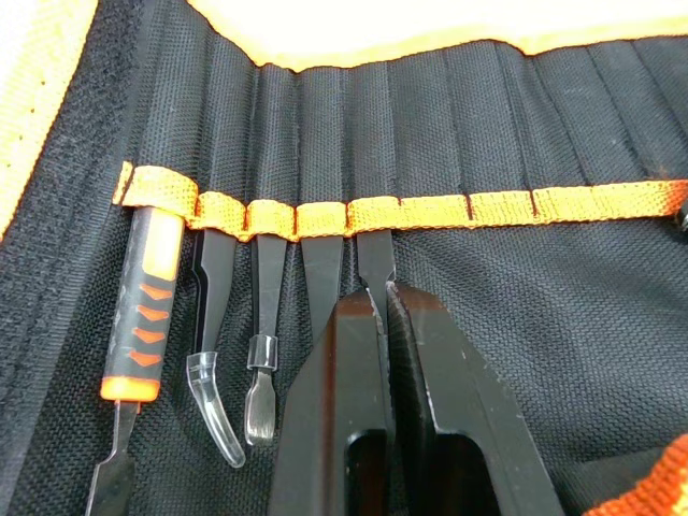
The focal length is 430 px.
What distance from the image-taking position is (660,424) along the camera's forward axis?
0.083m

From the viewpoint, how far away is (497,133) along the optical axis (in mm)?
117

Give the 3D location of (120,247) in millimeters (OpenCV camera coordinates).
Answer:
(-49, -2, 93)

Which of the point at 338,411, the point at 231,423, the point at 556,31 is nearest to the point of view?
the point at 338,411

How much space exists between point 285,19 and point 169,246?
3.73 inches

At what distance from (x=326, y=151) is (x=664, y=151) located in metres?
0.091

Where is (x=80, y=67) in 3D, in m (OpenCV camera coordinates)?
(-0.057, -0.041, 0.090)

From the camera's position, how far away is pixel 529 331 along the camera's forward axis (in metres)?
0.093

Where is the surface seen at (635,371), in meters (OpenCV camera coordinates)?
(0.062, 0.024, 0.088)

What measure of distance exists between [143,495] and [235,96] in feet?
0.323

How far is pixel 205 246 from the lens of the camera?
9.9 centimetres

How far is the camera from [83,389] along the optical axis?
81 mm

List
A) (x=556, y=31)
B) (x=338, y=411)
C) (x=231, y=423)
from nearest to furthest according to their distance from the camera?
(x=338, y=411), (x=231, y=423), (x=556, y=31)

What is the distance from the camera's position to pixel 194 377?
88 millimetres

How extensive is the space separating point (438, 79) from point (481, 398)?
0.101m

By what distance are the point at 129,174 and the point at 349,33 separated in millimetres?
88

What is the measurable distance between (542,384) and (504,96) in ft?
0.269

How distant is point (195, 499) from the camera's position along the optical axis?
8.2 cm

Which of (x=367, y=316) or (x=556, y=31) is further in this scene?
(x=556, y=31)

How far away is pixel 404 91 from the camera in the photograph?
128 mm

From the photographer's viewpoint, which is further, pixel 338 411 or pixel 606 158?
pixel 606 158

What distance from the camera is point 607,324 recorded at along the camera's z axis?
9.3 centimetres
